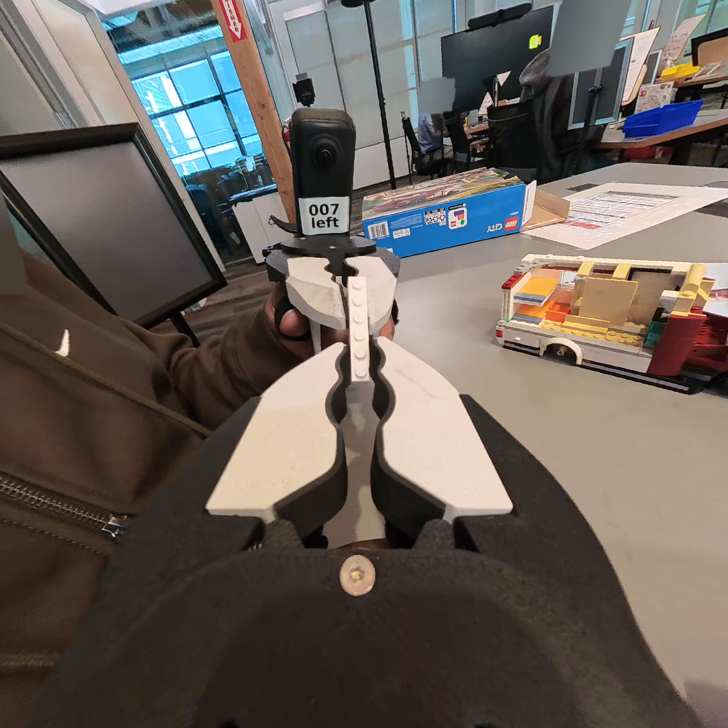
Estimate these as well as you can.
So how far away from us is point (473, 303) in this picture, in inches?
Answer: 14.9 in
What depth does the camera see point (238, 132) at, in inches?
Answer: 180.4 in
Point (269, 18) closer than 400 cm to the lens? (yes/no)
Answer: No
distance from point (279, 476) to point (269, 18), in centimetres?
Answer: 732.6 cm
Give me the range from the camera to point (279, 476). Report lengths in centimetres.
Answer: 7.0 cm
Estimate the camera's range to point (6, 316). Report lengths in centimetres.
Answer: 18.9 cm
